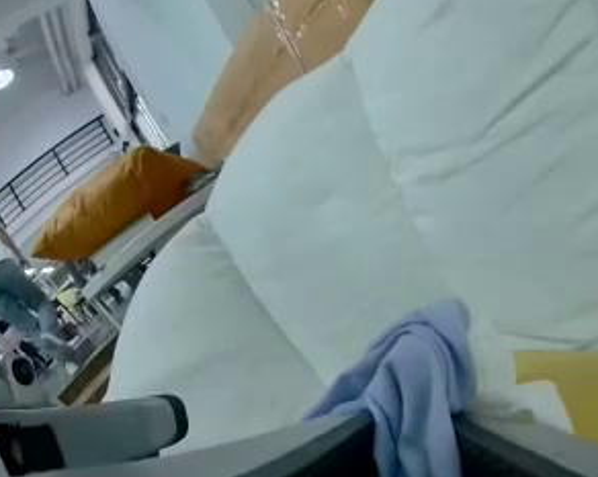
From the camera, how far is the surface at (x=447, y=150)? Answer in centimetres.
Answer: Looks like 19.3 cm.
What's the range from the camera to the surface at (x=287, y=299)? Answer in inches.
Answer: I'd say 12.0 in.
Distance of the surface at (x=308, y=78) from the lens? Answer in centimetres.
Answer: 35.5 cm.
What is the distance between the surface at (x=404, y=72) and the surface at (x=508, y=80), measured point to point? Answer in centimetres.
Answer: Looks like 9.4 cm.
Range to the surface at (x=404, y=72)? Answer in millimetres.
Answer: Depth: 225 mm.
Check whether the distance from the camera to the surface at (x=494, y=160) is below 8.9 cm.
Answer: no
